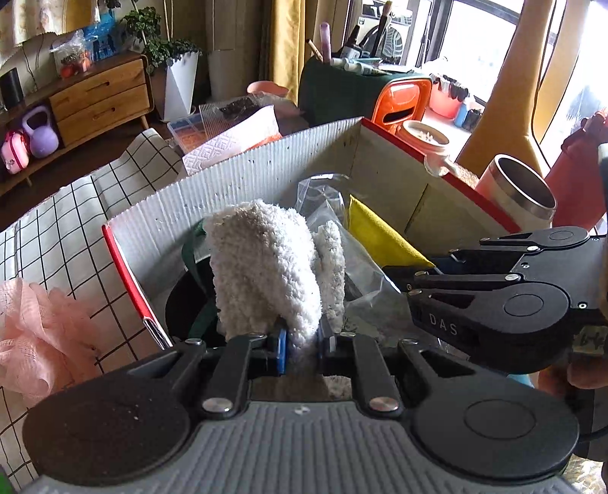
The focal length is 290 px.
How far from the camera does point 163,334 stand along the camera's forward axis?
0.428 feet

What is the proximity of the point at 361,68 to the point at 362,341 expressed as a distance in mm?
343

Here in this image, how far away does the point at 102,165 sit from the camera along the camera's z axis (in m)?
1.084

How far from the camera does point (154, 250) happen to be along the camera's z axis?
0.670 feet

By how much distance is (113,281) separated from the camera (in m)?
0.244

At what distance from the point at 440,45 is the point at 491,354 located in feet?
9.433

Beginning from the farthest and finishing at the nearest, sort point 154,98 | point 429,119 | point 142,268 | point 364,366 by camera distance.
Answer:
point 429,119, point 154,98, point 142,268, point 364,366

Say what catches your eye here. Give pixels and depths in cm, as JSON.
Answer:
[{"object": "red-edged cardboard box", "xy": [236, 182], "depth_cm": 22.5}, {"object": "checked table", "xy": [68, 228], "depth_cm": 27.8}, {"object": "yellow cloth", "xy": [376, 232], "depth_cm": 19.7}]

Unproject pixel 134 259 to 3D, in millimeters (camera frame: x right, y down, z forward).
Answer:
(-128, 5, 193)

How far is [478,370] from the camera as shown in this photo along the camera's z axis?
0.063 m

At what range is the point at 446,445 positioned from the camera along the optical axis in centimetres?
4.0

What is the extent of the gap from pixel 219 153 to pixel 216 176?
0.050 m

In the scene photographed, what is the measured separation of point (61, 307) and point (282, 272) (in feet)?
0.640

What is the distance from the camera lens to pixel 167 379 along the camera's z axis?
2.47 inches

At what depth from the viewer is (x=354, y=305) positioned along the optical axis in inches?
6.42

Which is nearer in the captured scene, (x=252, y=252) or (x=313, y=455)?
(x=313, y=455)

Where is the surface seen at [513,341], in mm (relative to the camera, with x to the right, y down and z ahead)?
(77, 33, 78)

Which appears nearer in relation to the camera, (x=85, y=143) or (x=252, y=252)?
(x=252, y=252)
